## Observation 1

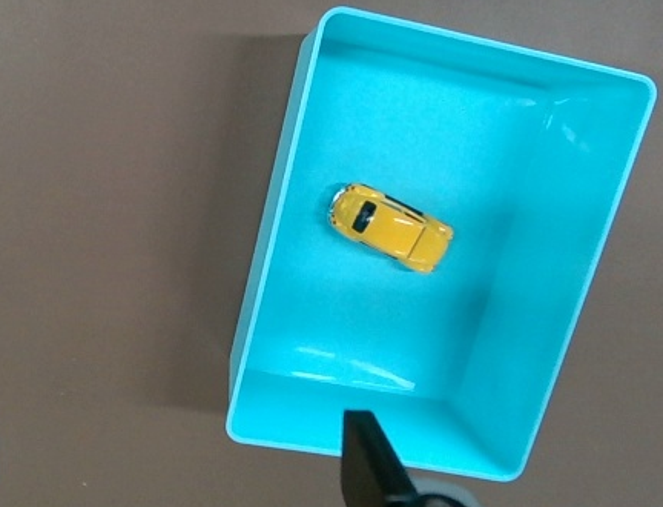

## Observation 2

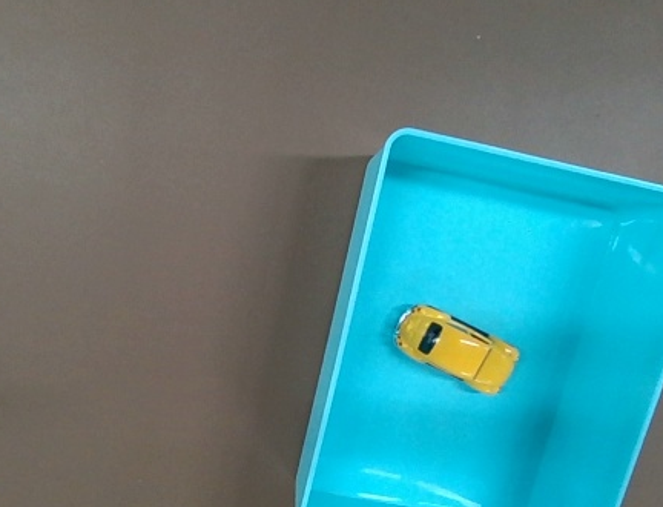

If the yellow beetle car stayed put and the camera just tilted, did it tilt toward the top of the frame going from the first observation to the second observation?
yes

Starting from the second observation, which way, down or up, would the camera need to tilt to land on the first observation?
down

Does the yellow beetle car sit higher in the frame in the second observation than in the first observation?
no

